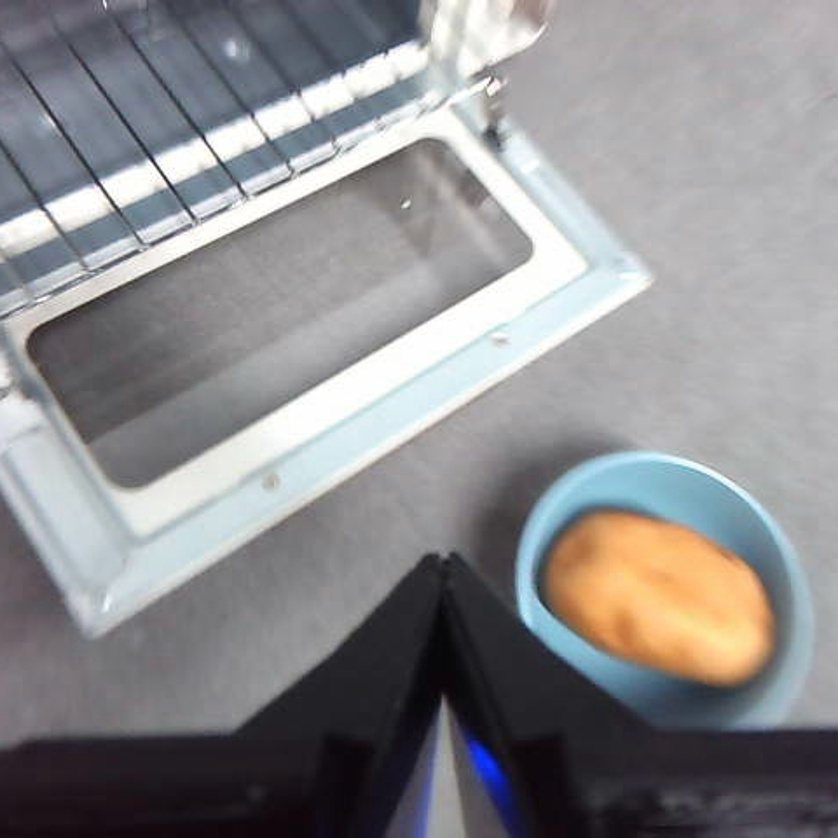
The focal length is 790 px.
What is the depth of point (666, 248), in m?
0.450
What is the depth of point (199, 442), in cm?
37.1
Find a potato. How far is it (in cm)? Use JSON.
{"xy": [662, 597], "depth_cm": 31.8}
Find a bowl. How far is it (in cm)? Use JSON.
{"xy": [669, 487], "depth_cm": 35.3}
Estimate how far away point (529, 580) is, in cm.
34.3
